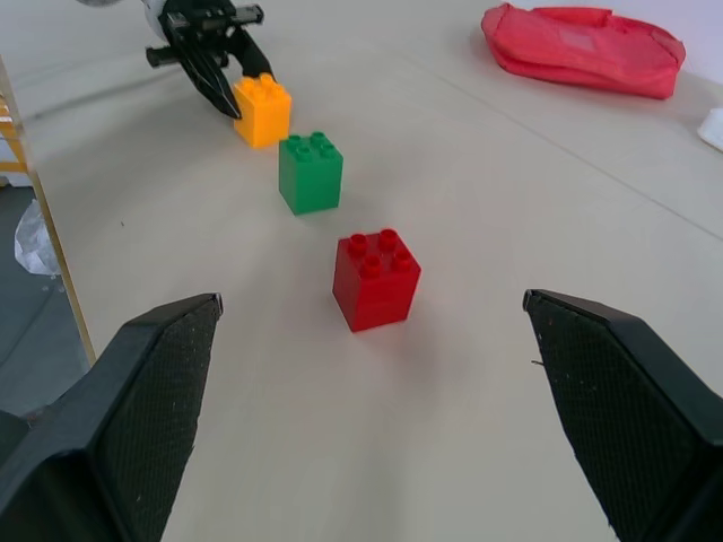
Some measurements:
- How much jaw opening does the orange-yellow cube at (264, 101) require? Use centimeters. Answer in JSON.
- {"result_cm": 3.5}
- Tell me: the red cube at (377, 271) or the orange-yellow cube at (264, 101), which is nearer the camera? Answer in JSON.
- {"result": "red cube"}
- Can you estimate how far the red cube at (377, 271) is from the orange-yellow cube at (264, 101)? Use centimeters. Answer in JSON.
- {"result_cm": 18.5}
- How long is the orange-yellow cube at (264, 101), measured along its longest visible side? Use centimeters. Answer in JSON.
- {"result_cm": 5.2}
